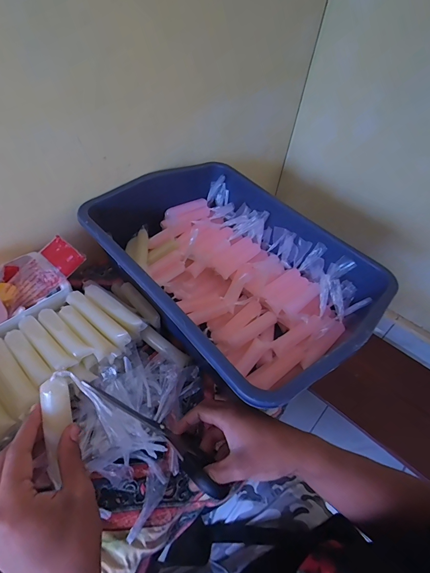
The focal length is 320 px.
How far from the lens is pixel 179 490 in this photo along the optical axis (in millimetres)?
420

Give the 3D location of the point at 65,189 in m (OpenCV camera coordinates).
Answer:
(-0.256, -0.167, 0.543)

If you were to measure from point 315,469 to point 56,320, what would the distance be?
40.0 centimetres

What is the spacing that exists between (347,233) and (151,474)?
96.5 centimetres

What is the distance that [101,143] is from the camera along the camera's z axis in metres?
0.546

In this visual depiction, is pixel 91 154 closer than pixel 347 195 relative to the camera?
Yes

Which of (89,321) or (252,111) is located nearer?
(89,321)

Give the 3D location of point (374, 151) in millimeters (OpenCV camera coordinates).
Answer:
(439, -371, 872)

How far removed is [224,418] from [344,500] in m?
0.161

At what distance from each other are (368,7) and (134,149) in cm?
79.9

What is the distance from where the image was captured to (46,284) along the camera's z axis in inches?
20.15

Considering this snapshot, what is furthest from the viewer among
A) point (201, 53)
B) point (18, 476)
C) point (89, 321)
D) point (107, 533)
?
point (201, 53)

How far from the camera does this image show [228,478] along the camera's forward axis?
1.104 feet

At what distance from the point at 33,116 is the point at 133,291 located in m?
0.298

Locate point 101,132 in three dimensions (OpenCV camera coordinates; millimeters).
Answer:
(-191, -260, 536)

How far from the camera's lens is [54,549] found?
235mm

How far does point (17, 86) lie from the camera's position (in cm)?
41.2

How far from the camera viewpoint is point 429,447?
33.86 inches

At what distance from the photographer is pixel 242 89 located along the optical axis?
97.8cm

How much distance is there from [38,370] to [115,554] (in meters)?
0.239

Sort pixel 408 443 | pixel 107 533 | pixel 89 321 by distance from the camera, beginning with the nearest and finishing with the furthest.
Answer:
pixel 107 533, pixel 89 321, pixel 408 443

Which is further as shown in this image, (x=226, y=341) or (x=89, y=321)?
(x=226, y=341)
